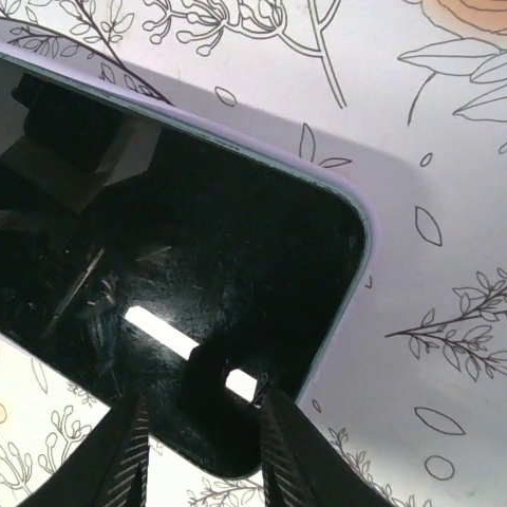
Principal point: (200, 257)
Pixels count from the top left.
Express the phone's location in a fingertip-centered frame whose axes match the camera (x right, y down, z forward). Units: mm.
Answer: (-16, -38, 21)
